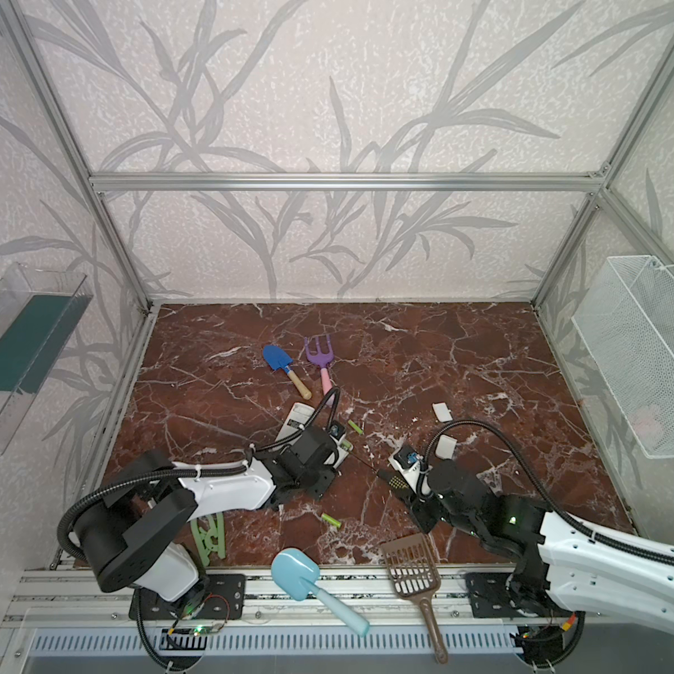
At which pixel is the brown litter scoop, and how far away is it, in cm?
(412, 561), 79.7 cm
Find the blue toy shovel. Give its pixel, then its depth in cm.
(276, 358), 112.6 cm
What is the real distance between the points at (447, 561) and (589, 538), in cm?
34.2
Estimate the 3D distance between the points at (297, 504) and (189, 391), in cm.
40.3
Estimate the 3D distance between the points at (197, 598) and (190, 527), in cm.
18.5
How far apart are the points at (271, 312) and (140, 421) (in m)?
0.462
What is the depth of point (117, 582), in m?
0.443
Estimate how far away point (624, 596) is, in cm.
55.6
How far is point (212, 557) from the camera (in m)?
0.800
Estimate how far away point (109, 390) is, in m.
1.107
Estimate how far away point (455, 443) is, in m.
0.951
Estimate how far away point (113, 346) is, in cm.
114.2
